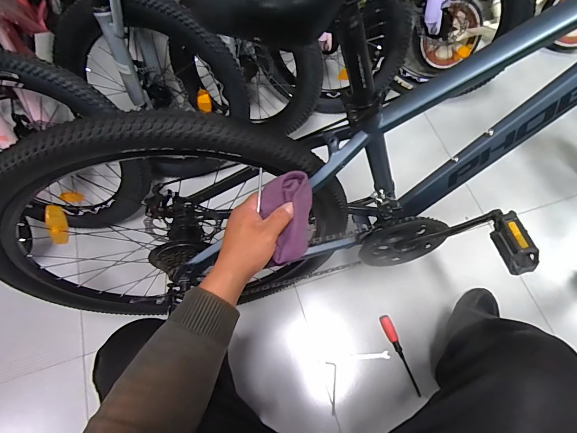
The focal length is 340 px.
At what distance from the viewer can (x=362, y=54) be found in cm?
36.4

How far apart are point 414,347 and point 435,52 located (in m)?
0.889

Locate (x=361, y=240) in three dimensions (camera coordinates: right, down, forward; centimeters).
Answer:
(14.0, 4.6, 64.5)

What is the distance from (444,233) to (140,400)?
0.560 m

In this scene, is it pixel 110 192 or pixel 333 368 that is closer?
pixel 333 368

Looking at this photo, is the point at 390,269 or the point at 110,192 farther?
the point at 110,192

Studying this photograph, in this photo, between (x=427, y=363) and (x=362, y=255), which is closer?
(x=362, y=255)

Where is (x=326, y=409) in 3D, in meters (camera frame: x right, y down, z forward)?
(0.092, 0.464, 0.816)

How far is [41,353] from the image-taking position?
1.013 m

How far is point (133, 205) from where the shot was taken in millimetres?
971

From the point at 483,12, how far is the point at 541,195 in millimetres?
608

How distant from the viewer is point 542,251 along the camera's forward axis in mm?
996

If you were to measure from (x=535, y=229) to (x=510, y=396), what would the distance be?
77.2 cm

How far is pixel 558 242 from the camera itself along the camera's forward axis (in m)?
0.985

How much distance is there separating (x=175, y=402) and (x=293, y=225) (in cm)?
24.7

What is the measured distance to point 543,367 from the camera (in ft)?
1.398

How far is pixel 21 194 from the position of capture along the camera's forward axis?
408mm

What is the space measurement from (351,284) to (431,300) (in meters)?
0.209

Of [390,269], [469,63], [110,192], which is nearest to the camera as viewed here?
[469,63]

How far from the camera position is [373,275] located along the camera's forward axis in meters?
0.920

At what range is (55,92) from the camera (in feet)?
2.165

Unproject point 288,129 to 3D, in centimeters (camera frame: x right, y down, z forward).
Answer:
(0.2, -25.7, 100.2)

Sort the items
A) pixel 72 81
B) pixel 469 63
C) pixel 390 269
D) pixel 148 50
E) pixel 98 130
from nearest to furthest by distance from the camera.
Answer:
pixel 98 130
pixel 469 63
pixel 72 81
pixel 148 50
pixel 390 269
